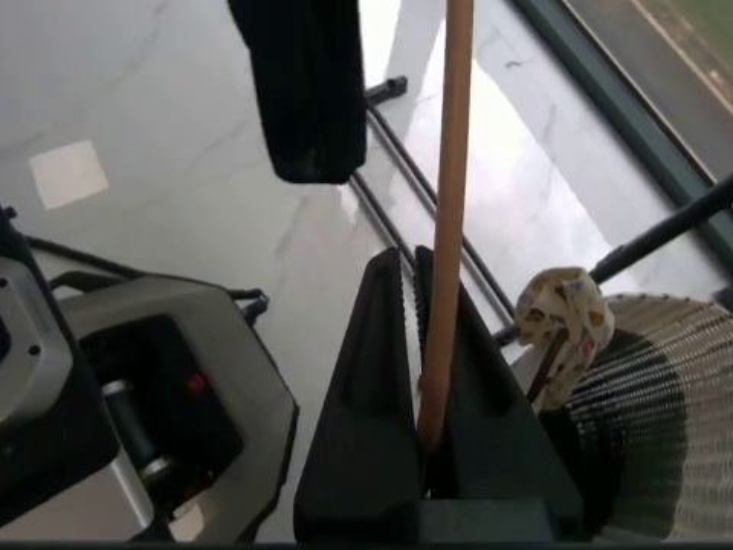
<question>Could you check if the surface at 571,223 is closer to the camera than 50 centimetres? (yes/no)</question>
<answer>No.</answer>
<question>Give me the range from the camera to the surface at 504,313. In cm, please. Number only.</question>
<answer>118.6</answer>
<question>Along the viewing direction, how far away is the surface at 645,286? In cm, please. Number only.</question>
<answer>126.1</answer>
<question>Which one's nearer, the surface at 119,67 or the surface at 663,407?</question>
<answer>surface at 663,407</answer>
